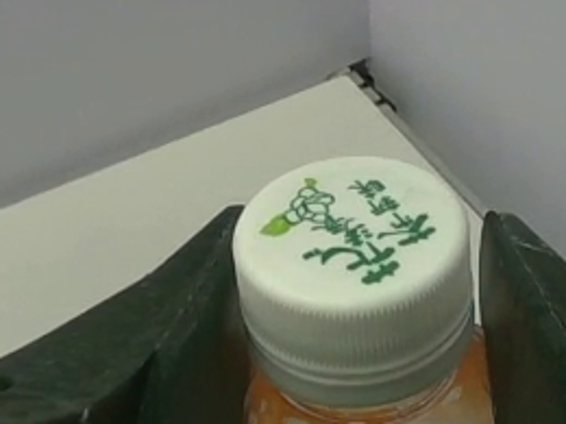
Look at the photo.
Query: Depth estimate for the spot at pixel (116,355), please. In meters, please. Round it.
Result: 0.09 m
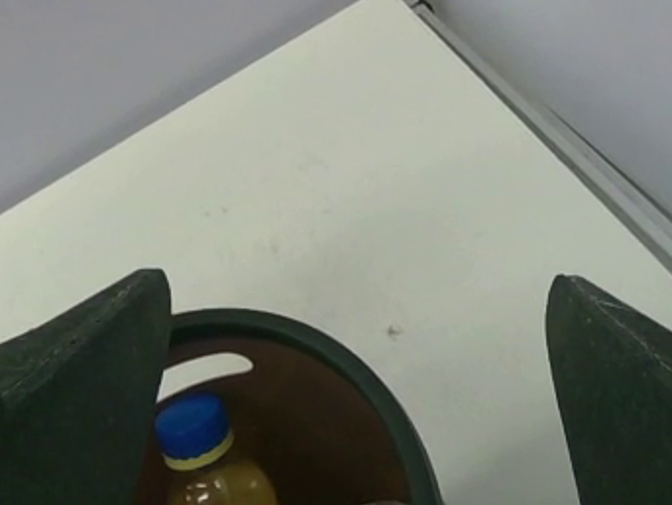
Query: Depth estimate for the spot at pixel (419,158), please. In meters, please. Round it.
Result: 0.65 m
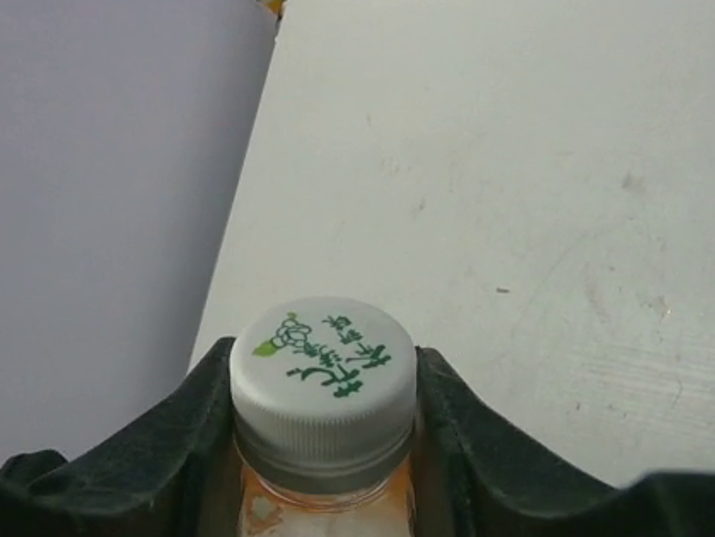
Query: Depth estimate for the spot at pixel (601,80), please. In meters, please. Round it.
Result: 0.54 m
